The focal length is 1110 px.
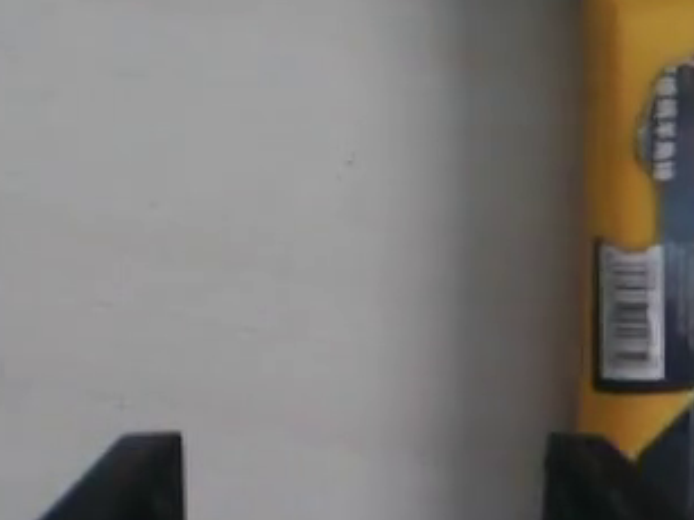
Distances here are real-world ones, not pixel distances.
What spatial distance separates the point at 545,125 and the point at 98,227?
3.23 inches

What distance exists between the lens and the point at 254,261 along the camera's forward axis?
0.201 meters

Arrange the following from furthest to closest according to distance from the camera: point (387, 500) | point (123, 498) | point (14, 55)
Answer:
point (387, 500)
point (14, 55)
point (123, 498)

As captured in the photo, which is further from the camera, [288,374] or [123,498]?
[288,374]

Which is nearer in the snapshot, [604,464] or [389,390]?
[604,464]

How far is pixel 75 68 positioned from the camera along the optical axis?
192 mm

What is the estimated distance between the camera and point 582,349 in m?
0.194

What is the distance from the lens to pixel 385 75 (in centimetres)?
19.6

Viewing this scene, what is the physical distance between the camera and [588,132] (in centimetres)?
18.3

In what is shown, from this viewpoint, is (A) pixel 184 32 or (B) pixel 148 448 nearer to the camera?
(B) pixel 148 448

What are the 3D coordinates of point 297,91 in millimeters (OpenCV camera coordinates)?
(-9, -30, 195)

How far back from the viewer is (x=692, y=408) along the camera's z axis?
189 millimetres

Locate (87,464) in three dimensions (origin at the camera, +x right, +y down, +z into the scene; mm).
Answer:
(-48, 37, 207)

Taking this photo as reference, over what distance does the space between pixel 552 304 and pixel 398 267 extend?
1.16 inches

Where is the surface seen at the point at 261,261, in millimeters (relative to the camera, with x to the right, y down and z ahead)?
(-16, 0, 201)

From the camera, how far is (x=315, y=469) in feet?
0.689

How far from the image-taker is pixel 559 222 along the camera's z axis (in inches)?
7.98

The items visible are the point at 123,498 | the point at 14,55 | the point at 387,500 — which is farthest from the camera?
the point at 387,500

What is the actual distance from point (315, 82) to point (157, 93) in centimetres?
2.8

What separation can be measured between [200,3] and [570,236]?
3.09 inches

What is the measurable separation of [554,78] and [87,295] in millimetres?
92

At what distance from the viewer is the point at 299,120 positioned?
196 millimetres
